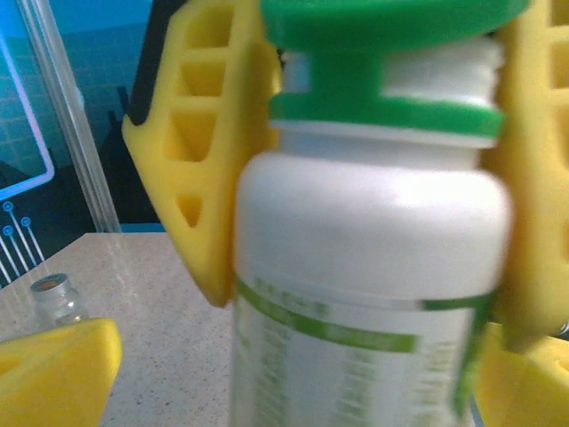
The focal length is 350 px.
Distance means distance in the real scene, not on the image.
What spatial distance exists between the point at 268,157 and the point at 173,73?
0.099ft

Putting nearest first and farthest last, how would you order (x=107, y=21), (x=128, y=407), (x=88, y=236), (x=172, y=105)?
(x=172, y=105)
(x=128, y=407)
(x=107, y=21)
(x=88, y=236)

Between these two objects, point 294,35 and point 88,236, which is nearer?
point 294,35

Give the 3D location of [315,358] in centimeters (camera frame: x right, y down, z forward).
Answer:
(0.5, 2.2, 5.1)

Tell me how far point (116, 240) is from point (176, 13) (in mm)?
746

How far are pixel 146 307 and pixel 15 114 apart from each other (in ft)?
1.471

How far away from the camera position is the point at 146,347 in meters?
0.427

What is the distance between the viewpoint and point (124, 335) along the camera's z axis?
0.450 meters

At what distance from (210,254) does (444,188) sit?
37 mm

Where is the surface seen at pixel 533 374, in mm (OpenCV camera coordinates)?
(49, 32, 67)

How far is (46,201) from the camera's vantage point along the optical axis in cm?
68.5

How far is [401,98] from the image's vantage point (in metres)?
0.047

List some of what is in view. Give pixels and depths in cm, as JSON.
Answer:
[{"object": "white bottle", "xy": [364, 239], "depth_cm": 4.6}, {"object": "small capped vial", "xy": [57, 298], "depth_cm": 40.4}]

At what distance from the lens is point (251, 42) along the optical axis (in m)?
0.064

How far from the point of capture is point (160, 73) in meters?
0.070

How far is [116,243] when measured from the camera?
0.717 metres

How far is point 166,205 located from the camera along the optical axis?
6.1 cm

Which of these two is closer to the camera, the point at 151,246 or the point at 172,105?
the point at 172,105
